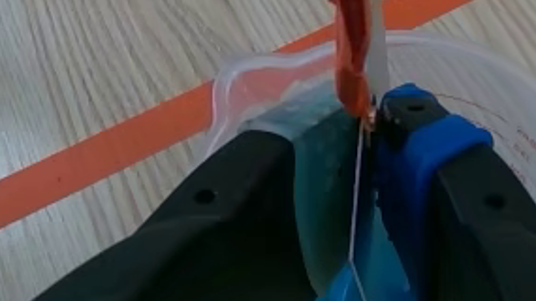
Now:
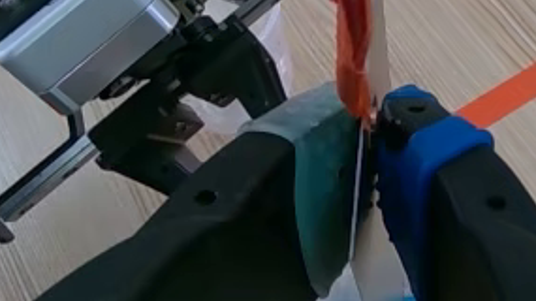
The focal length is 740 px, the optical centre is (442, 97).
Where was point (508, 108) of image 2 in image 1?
out of view
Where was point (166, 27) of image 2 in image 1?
moved
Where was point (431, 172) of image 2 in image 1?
on the gripper
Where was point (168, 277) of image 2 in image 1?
on the gripper
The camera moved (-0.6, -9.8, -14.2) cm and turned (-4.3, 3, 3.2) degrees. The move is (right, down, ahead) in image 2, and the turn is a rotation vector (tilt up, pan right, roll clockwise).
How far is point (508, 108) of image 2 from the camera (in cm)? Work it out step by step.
Match in image 1: out of view, so can't triangulate
Depth ~ 45.6 cm
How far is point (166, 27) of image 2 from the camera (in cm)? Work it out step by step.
Match in image 1: it moved, so can't triangulate
Depth ~ 20.1 cm
